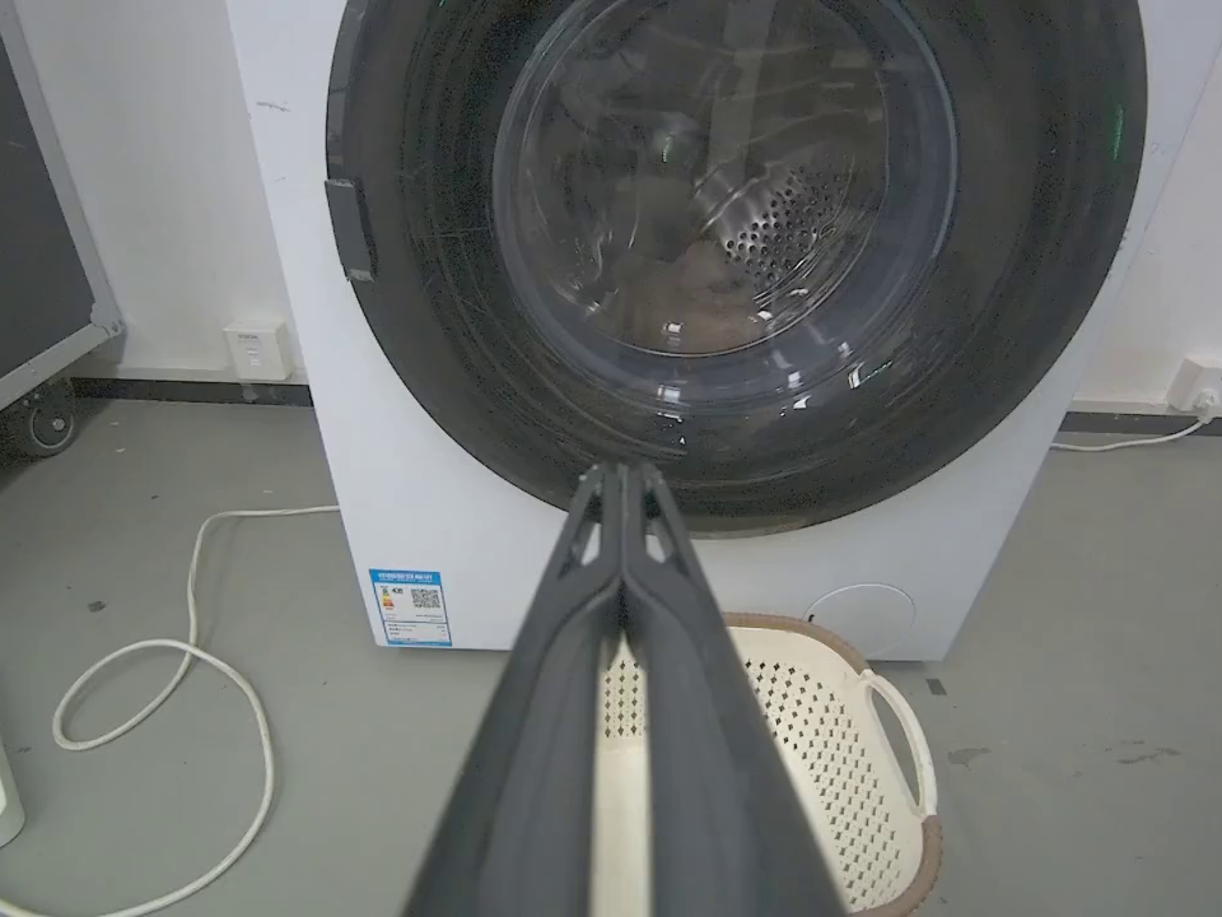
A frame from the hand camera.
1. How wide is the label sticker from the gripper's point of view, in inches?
roughly 3 inches
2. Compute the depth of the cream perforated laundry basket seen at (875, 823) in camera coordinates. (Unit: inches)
roughly 18 inches
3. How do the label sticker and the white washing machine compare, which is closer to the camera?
the white washing machine
